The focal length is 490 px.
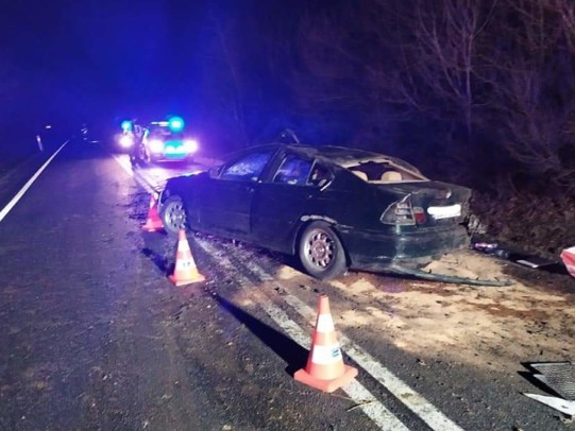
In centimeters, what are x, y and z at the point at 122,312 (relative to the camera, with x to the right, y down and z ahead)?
(-162, 96, 476)

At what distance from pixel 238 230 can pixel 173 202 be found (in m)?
1.79

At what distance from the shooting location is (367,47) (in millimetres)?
12822

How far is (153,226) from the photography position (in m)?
8.21

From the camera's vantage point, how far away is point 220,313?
4.67 m

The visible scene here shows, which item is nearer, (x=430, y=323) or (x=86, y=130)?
(x=430, y=323)

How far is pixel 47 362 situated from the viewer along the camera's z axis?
383cm

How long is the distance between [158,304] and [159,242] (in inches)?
104

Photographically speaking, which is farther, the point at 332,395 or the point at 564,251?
the point at 564,251

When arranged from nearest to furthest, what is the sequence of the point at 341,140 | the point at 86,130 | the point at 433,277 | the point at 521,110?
the point at 433,277
the point at 521,110
the point at 341,140
the point at 86,130

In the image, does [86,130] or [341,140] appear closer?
[341,140]

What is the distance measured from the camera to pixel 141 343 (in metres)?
4.09

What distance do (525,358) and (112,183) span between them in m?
13.3

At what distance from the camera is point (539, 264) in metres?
5.85

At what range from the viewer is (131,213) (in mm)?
9716

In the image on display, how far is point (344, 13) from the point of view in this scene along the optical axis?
13.8 m

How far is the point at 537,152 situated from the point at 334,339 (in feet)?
20.0

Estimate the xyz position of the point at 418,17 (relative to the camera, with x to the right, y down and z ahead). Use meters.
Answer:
(2.59, -3.93, 9.78)

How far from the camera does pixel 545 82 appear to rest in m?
7.83

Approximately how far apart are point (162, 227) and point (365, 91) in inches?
286

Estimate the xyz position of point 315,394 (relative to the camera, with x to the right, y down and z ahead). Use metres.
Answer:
(0.19, 1.21, 3.28)

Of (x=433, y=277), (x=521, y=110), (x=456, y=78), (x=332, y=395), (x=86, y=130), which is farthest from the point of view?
(x=86, y=130)

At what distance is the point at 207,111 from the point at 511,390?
26856mm
